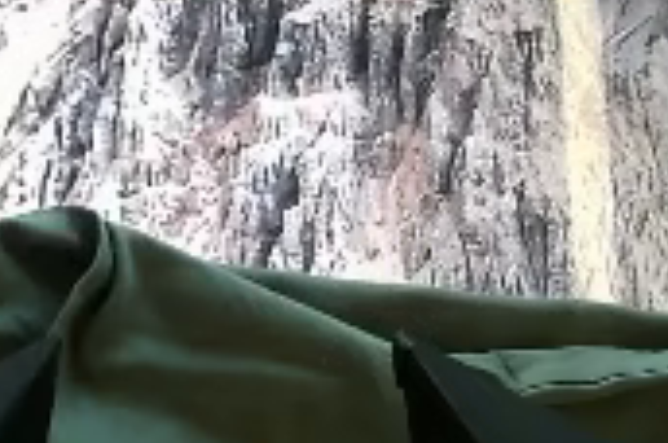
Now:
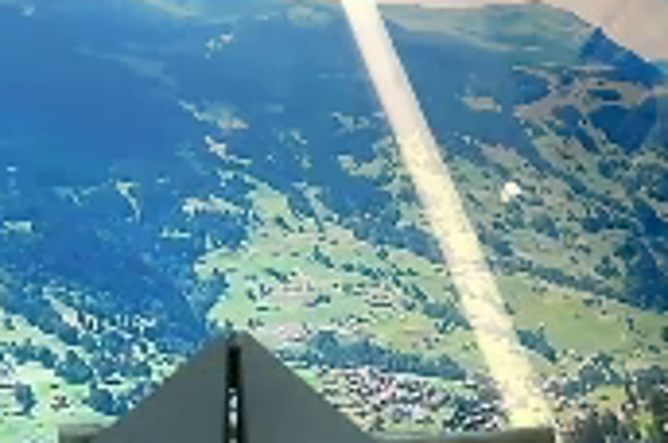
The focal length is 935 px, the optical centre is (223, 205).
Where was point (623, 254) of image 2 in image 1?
out of view
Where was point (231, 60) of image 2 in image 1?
out of view
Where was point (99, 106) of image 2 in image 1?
out of view
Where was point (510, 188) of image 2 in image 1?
out of view
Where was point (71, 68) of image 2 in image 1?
out of view
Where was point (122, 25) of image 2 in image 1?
out of view
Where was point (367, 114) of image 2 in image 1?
out of view
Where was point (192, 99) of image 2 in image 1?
out of view
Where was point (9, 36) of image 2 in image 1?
out of view
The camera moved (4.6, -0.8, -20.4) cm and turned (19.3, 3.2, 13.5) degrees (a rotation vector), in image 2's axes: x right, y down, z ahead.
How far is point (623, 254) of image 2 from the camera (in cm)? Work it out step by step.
Same point in image 1: out of view, so can't triangulate
Depth by eye: about 74.0 cm
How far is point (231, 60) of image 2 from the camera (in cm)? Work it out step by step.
Same point in image 1: out of view, so can't triangulate
Depth by eye: about 70.8 cm
